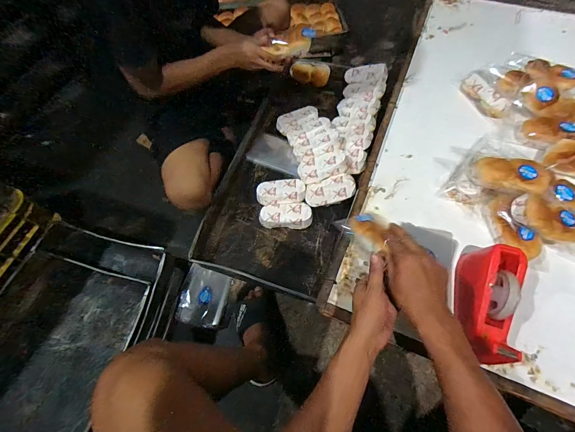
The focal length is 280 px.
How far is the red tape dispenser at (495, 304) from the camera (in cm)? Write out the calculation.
Edge pixels: (497, 243), (489, 365)
Real span ≈ 22.4 cm
Apparent span = √((497 − 489)² + (365 − 243)²) = 122 px
Distance from the camera = focal length × real span ÷ apparent span = 280 × 22.4 ÷ 122 = 51.4 cm
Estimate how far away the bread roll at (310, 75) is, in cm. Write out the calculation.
Edge pixels: (289, 68), (329, 78)
Real span ≈ 15.1 cm
Apparent span = √((329 − 289)² + (78 − 68)²) = 41 px
Distance from the camera = focal length × real span ÷ apparent span = 280 × 15.1 ÷ 41 = 103.1 cm
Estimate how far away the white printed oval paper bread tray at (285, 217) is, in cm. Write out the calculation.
Edge pixels: (258, 218), (312, 215)
Real span ≈ 15.1 cm
Apparent span = √((312 − 258)² + (218 − 215)²) = 54 px
Distance from the camera = focal length × real span ÷ apparent span = 280 × 15.1 ÷ 54 = 78.3 cm
